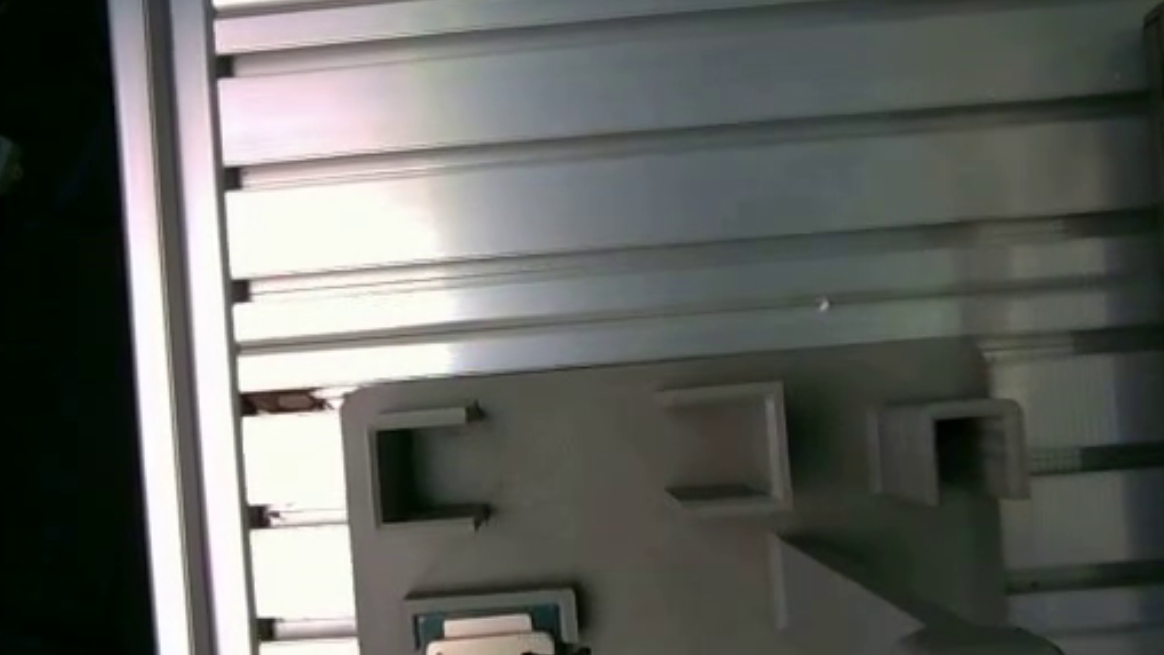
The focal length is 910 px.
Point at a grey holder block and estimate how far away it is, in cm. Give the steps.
Location: (968, 443)
Endpoints: (872, 458), (1025, 446)
Size in the image = sqrt((1025 - 872)^2 + (458 - 446)^2) = 153 px
True size: about 4.7 cm
Distance = focal length * true size / size in the image = 910 * 4.7 / 153 = 28.0 cm
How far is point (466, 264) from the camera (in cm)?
31.5
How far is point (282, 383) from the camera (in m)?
0.32
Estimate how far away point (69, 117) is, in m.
1.17
